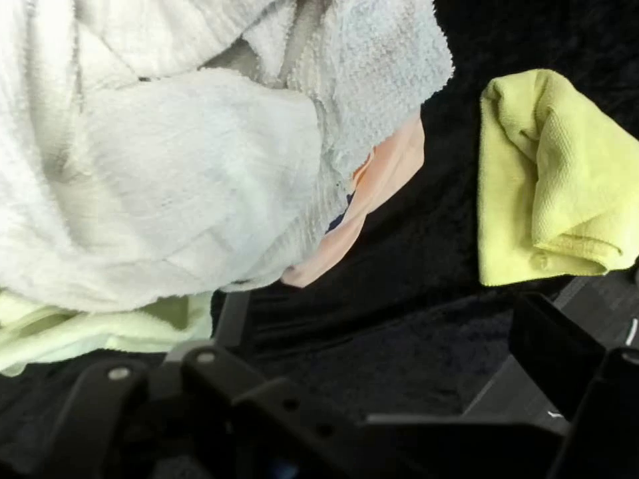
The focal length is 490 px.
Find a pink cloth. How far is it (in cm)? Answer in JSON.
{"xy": [394, 161], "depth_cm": 34.4}
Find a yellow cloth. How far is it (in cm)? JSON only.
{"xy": [569, 190], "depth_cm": 36.2}
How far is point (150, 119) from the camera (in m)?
0.207
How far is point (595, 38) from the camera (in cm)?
39.1
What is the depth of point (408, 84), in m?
0.247
